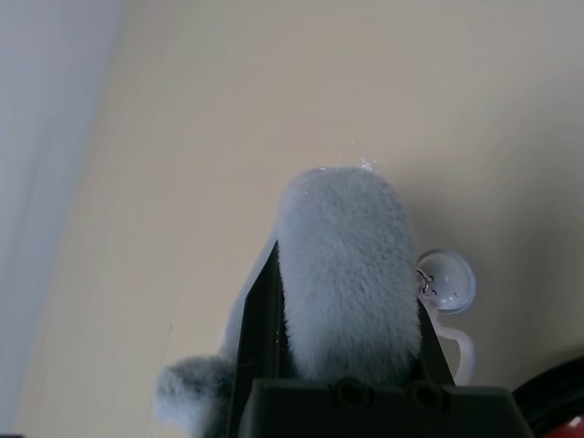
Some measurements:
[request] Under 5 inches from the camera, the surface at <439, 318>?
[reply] no
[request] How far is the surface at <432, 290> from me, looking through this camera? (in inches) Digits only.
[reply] 6.7
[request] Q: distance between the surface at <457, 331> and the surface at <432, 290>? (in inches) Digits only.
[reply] 0.8
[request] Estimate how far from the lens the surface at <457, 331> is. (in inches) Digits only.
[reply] 6.2
